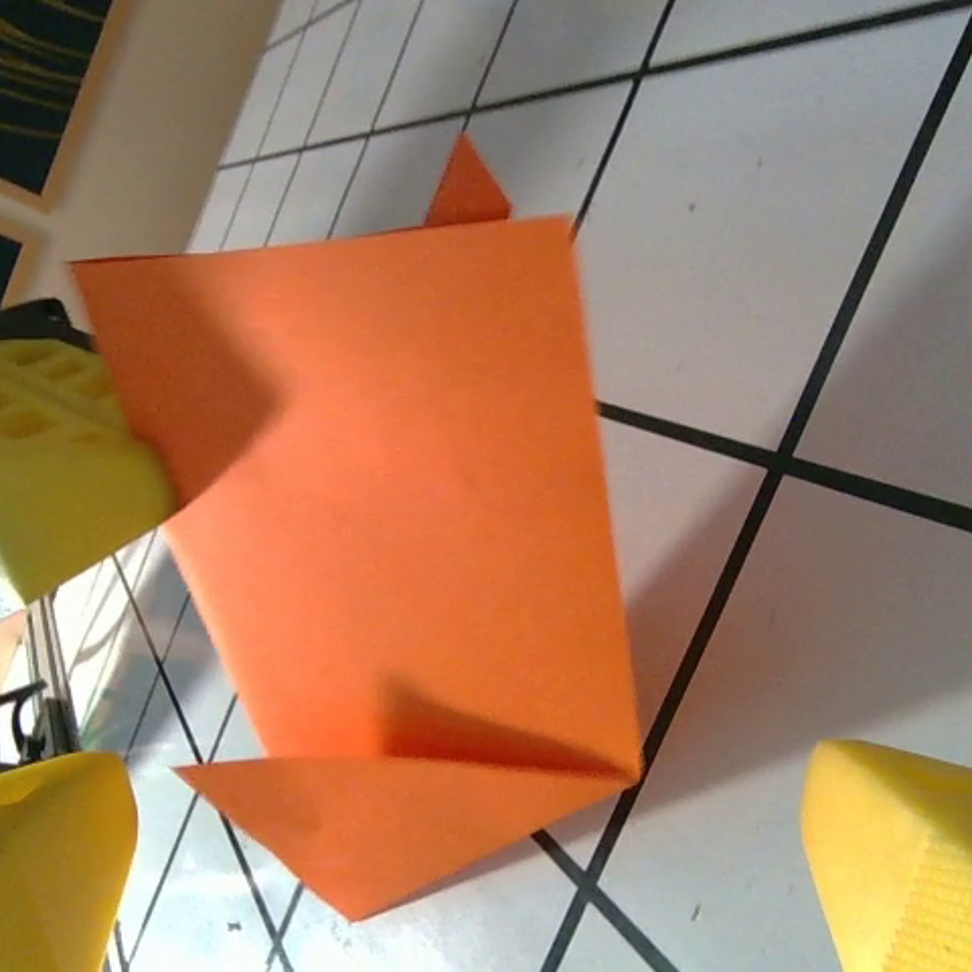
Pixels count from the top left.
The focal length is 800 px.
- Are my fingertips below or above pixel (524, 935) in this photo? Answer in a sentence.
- In the photo, the fingertips are above pixel (524, 935).
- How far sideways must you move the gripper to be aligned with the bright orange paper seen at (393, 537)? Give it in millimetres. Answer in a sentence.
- Compared with the fingertips, the bright orange paper seen at (393, 537) sits off to the side by 11 mm to the left.
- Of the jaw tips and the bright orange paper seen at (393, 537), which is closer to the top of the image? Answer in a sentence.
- The bright orange paper seen at (393, 537) is closer to the top edge than the jaw tips.
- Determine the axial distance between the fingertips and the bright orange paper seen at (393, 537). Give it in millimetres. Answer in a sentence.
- The fingertips would draw even with the bright orange paper seen at (393, 537) after a forward move of 47 mm.
